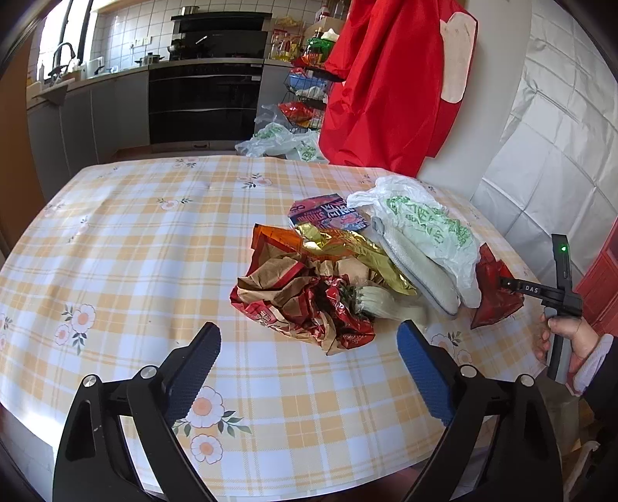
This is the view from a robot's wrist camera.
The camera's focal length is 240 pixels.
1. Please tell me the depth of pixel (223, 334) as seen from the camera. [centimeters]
20.8
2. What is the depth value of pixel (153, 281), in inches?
9.0
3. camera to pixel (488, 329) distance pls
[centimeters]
26.9
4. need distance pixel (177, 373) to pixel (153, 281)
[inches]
8.3
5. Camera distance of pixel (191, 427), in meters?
0.139
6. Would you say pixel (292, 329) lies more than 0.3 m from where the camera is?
No
